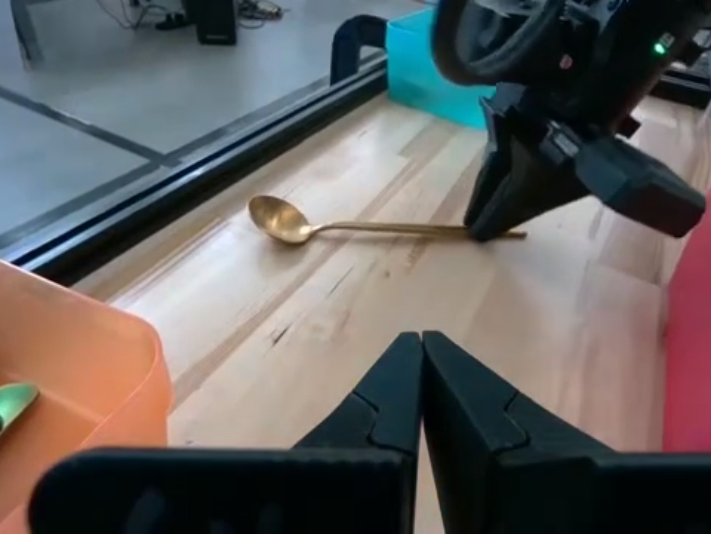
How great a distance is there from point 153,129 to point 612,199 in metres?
2.48

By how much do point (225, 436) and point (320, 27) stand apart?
4.20 meters

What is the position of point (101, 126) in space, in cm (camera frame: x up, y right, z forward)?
(66.3, -120.0, 233.3)

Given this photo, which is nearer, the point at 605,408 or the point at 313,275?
the point at 605,408

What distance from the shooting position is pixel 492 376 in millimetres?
79

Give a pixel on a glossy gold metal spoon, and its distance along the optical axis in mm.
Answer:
(347,224), 303 mm

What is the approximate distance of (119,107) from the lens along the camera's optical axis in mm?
2517

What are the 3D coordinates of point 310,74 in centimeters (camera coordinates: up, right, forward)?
(121.7, -28.2, 307.0)

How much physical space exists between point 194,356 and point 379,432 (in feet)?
0.58

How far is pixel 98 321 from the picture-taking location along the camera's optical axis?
0.510 feet

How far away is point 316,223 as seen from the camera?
1.010 feet

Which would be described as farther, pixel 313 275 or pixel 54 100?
pixel 54 100

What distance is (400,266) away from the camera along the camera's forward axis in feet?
0.92

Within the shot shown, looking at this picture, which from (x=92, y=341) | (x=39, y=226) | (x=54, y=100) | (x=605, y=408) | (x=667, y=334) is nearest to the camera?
(x=92, y=341)

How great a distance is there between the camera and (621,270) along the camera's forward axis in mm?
290

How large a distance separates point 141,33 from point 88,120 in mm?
1405

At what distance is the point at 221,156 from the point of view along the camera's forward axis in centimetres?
33.0

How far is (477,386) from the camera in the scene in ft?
0.25
